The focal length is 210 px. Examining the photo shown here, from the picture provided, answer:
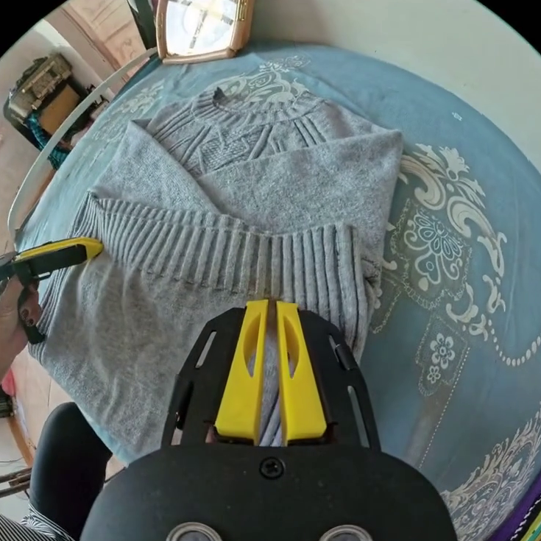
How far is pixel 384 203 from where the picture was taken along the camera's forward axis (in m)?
0.194

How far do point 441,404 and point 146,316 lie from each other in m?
0.340

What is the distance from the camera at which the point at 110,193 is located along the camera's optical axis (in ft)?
0.879

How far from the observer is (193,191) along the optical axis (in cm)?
23.3

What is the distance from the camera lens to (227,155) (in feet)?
0.841

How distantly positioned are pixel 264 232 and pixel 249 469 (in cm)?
19.0

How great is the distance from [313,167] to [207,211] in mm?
128

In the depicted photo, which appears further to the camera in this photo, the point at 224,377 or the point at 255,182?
the point at 255,182

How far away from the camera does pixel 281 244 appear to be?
19.6cm

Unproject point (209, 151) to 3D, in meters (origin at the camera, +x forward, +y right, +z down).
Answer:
(0.266, -0.085, -0.171)

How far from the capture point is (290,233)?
7.87 inches

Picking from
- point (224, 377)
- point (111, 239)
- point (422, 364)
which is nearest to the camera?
point (224, 377)

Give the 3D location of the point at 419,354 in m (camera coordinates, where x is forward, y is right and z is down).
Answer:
(0.165, 0.154, 0.079)

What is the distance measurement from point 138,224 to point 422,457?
1.414 feet

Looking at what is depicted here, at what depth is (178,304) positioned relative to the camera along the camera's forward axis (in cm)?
19.4

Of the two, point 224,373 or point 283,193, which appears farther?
point 283,193

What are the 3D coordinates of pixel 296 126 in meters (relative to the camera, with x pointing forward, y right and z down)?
(0.249, 0.034, -0.198)

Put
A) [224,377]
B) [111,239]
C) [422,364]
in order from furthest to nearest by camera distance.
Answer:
[111,239] > [422,364] > [224,377]

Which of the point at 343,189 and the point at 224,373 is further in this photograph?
the point at 343,189

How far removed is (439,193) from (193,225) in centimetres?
30.2

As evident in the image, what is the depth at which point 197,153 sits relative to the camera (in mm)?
269

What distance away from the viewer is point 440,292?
0.179 metres

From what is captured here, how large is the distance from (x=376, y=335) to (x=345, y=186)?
15.6cm
